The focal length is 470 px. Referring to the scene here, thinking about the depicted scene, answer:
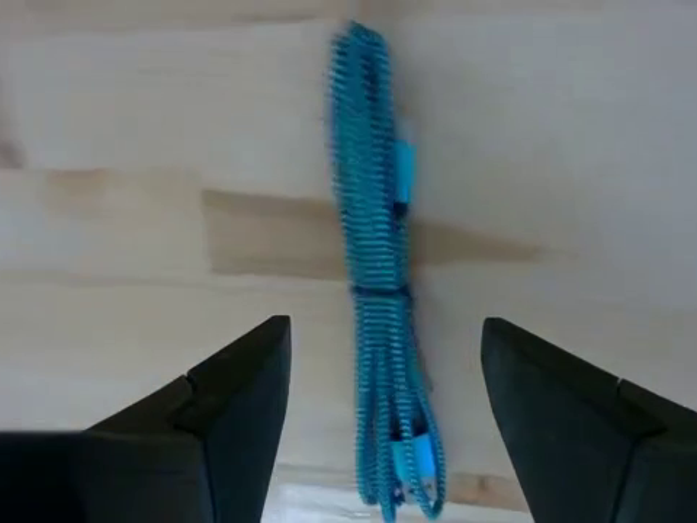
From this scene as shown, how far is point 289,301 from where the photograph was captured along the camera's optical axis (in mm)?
167

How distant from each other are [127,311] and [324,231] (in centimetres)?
8.6

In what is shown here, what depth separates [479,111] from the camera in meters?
0.137

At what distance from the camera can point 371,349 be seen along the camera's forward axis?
157mm

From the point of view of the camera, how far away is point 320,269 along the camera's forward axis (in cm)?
16.1

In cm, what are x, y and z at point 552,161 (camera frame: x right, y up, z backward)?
(6.0, 2.9, -13.7)

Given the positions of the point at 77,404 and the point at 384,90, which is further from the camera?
the point at 77,404

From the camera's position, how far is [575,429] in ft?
0.230

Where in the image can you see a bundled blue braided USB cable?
(376,276)

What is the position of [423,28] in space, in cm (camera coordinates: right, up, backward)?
(2.1, 6.6, -13.3)

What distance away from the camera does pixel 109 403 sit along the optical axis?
0.197 meters

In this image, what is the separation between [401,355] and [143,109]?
0.118m

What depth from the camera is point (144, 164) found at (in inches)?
6.35

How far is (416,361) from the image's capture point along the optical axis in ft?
0.530

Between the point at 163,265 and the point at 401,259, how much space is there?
0.286 ft

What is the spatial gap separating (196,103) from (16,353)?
5.39 inches

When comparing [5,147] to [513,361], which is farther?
[5,147]

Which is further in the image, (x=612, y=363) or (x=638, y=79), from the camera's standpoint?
(x=612, y=363)
